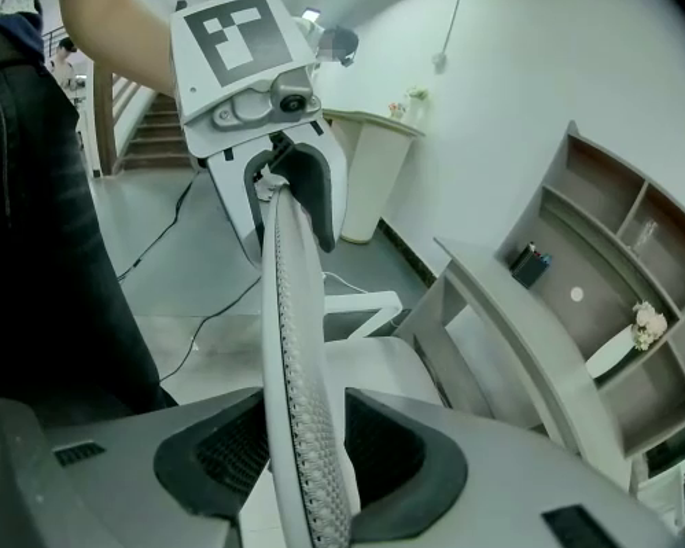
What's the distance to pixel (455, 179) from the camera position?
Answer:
105 centimeters.
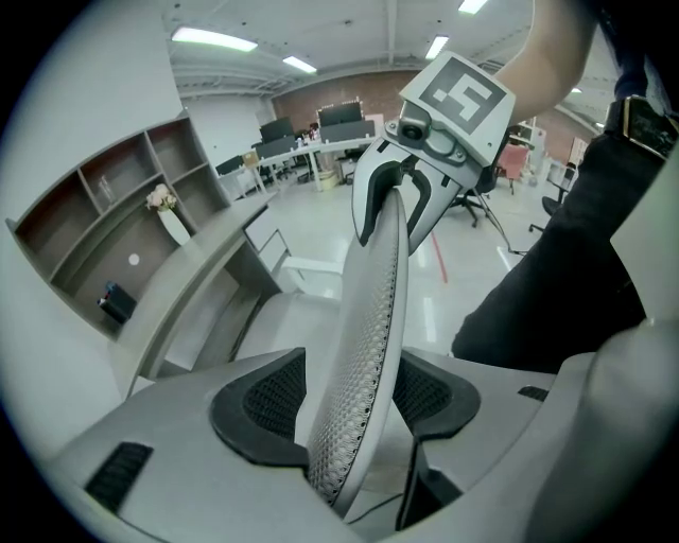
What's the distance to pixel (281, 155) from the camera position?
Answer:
218 centimeters.
